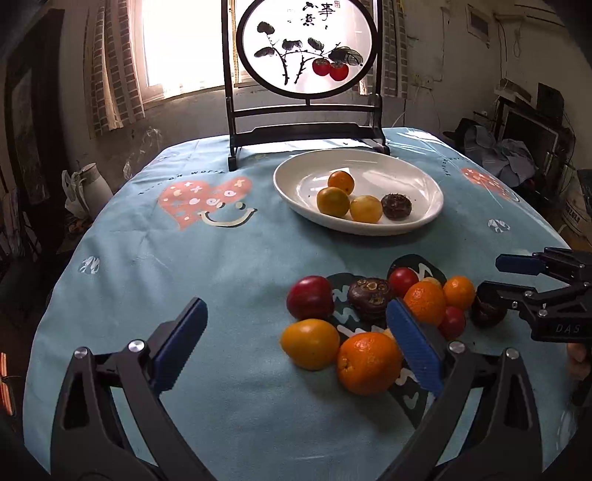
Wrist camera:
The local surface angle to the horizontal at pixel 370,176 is 3 deg.
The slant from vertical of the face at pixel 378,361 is 70 deg.
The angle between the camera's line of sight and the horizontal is 42 deg.
